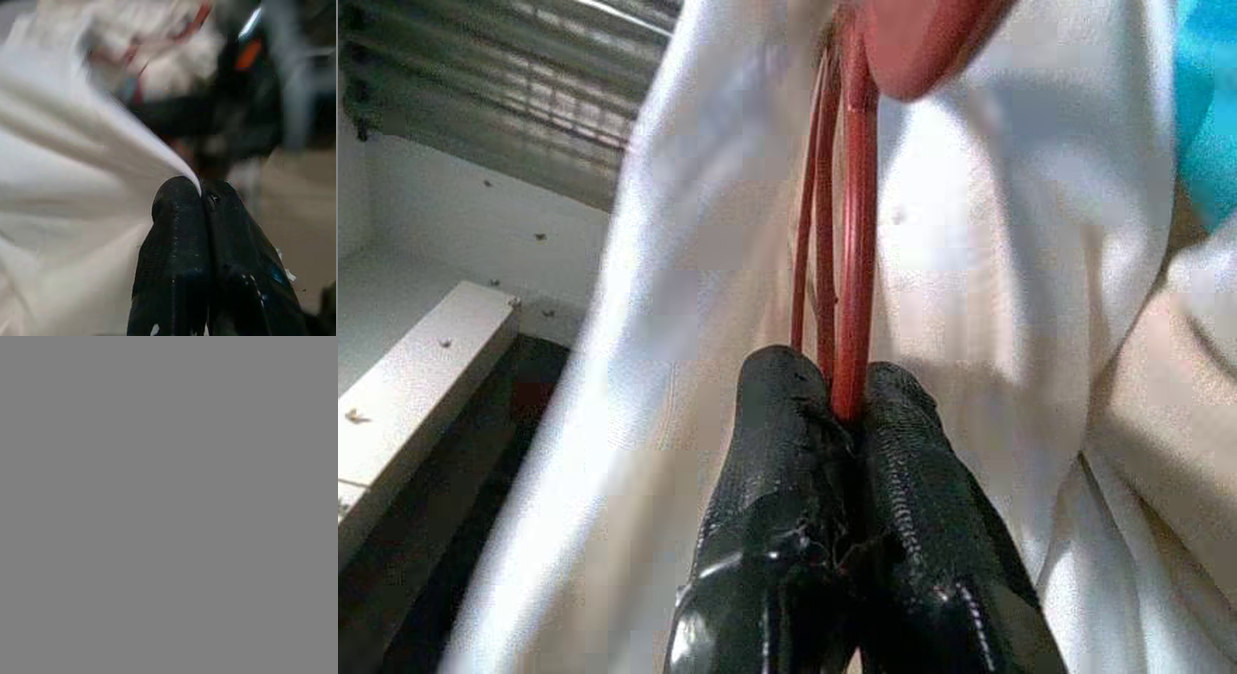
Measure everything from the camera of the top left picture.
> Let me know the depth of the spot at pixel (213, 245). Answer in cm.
I'd say 6.4 centimetres.
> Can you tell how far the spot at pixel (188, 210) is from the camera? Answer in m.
The spot at pixel (188, 210) sits about 0.071 metres away.
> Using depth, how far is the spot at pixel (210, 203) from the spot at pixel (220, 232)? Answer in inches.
About 0.5 inches, straight-line.
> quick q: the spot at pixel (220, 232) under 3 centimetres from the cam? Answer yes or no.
No.
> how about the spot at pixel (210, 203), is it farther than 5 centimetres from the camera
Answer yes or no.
Yes.
